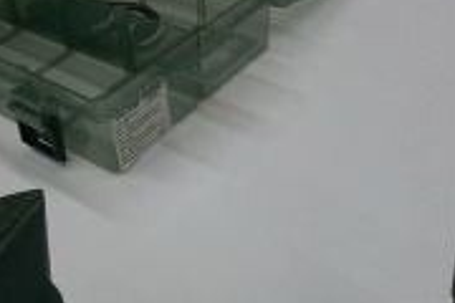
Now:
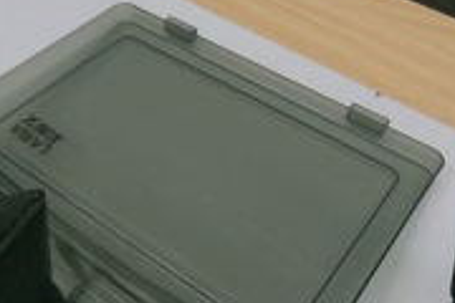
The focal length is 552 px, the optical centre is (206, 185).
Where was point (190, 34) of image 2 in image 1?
out of view
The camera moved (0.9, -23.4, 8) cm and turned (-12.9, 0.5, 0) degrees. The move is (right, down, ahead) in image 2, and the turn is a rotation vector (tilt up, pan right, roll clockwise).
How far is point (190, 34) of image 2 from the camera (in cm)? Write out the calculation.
Same point in image 1: out of view, so can't triangulate
Depth by eye ≈ 30.5 cm
